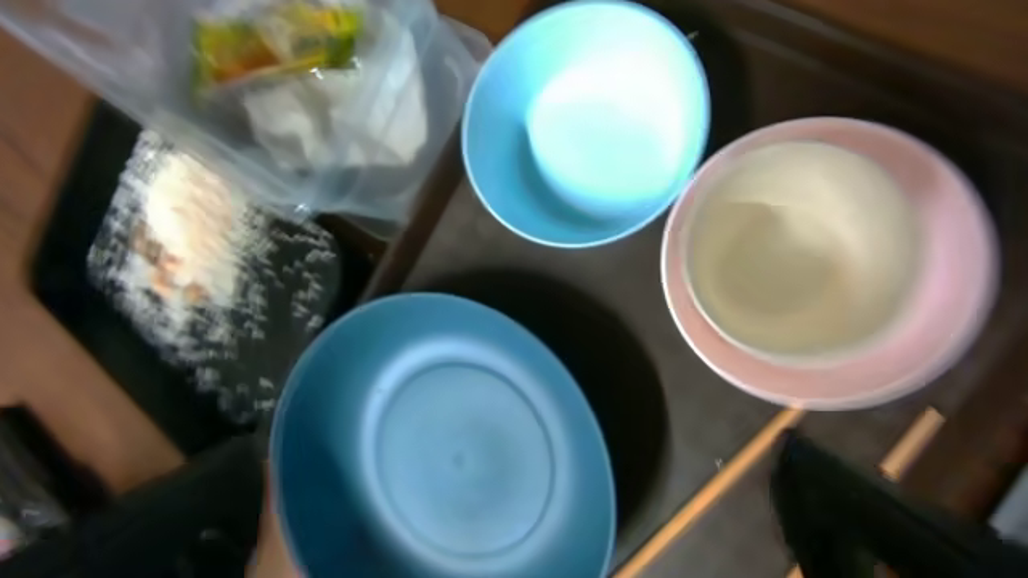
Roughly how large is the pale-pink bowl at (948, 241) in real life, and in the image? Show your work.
Actual span ≈ 12.0 cm
Opposite edges: (829, 118), (829, 410)
Span in pixels = 410 − 118 = 292 px
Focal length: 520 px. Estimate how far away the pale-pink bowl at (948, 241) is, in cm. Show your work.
Depth = focal length × actual span / span in pixels = 520 × 12.0 / 292 = 21.4 cm
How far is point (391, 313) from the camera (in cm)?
29.2
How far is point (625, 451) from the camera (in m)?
0.284
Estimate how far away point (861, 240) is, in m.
0.233
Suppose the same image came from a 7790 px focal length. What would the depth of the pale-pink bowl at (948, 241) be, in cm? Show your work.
Depth = focal length × actual span / span in pixels = 7790 × 12.0 / 292 = 320.1 cm
